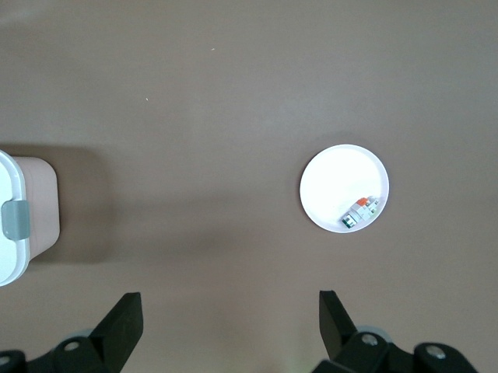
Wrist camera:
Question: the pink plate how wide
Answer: 7.4in.

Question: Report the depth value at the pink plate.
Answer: 24.9in.

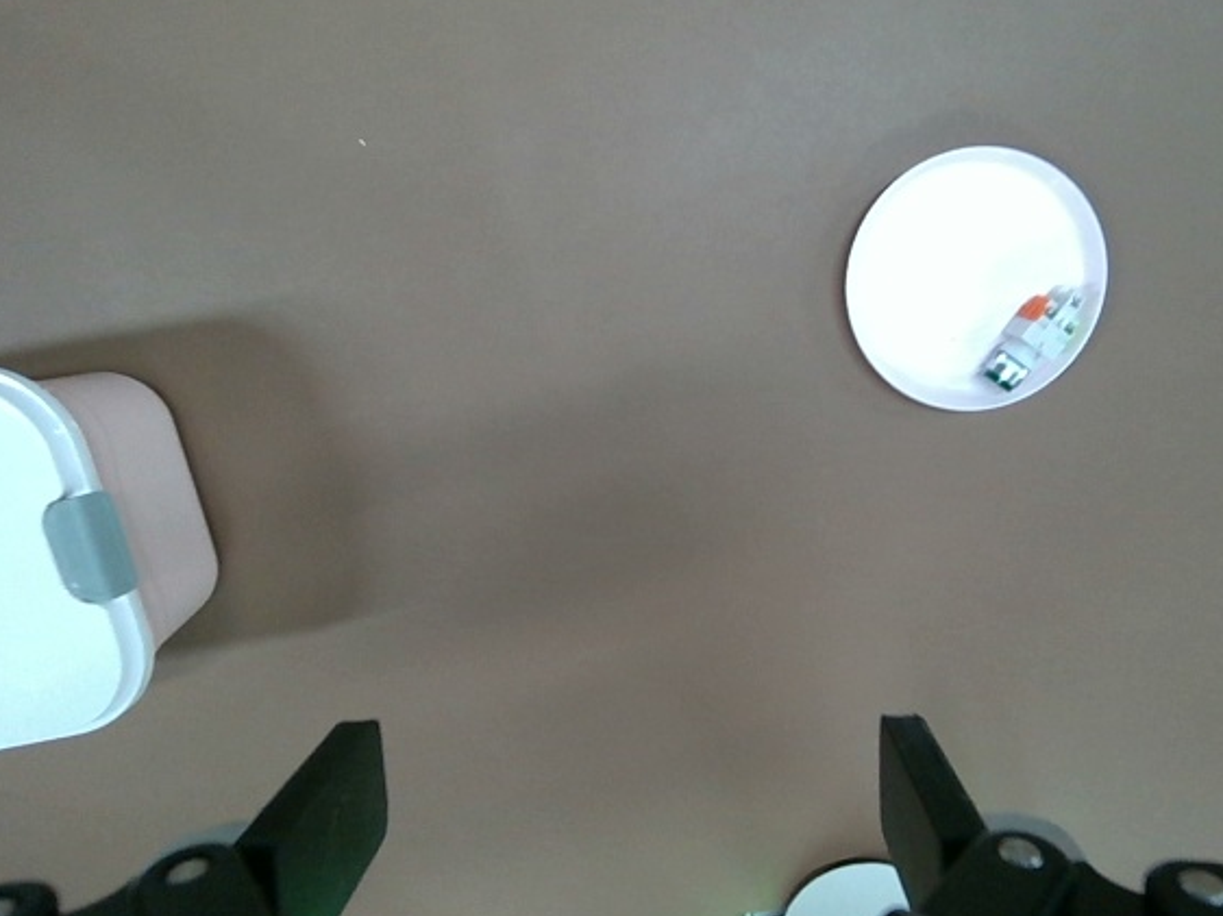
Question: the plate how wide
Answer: 7.3in.

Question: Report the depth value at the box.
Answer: 19.5in.

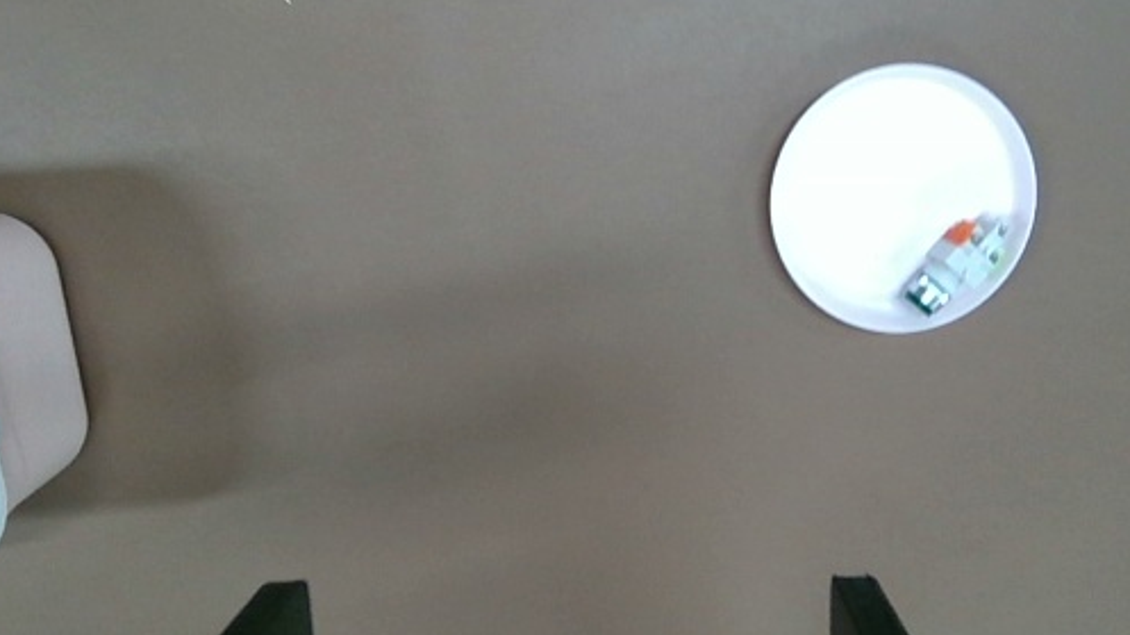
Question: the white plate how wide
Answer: 7.3in.

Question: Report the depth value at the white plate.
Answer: 24.2in.

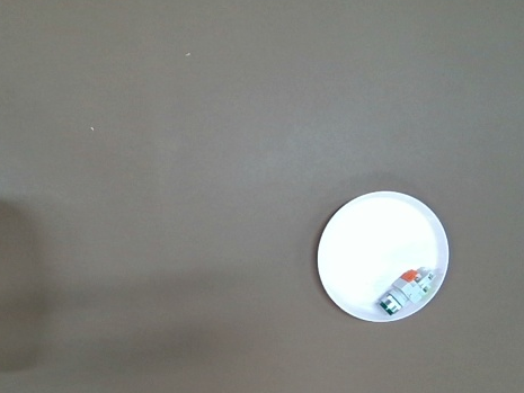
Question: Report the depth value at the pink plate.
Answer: 24.4in.

